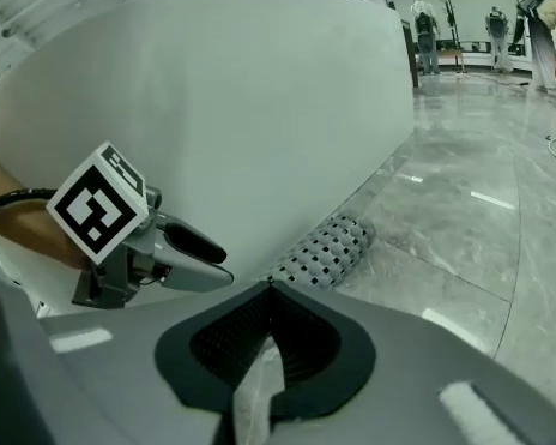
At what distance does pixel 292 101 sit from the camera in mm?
299

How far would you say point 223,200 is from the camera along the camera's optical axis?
0.309 meters

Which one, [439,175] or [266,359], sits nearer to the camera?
[266,359]

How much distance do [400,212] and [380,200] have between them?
2.81 inches

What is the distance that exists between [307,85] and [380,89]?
345 millimetres

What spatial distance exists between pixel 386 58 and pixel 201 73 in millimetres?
630

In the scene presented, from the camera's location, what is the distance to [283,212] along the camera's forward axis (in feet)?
1.324

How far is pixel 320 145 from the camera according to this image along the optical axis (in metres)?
0.388

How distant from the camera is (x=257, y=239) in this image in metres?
0.392

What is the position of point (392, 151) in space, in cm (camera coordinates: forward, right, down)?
(62.1, 46.4, -26.9)

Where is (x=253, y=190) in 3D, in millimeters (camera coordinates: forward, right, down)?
(335, -46, -61)

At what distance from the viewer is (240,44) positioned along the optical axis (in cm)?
19.9

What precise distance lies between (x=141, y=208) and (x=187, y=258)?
6.9 centimetres

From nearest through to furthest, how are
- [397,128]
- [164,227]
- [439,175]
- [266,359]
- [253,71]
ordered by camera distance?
[164,227], [253,71], [266,359], [439,175], [397,128]

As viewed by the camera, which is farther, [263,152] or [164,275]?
[263,152]

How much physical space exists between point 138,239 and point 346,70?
532 mm

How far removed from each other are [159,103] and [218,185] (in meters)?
0.155

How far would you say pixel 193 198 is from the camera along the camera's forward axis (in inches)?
10.84

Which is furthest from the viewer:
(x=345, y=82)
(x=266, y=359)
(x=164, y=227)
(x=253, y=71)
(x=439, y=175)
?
(x=439, y=175)

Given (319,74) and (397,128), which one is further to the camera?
(397,128)

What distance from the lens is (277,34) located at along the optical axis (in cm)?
21.8

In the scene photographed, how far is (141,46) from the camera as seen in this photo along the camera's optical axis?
0.426 feet

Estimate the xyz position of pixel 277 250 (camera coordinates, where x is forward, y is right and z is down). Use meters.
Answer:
(0.444, -0.001, 0.068)
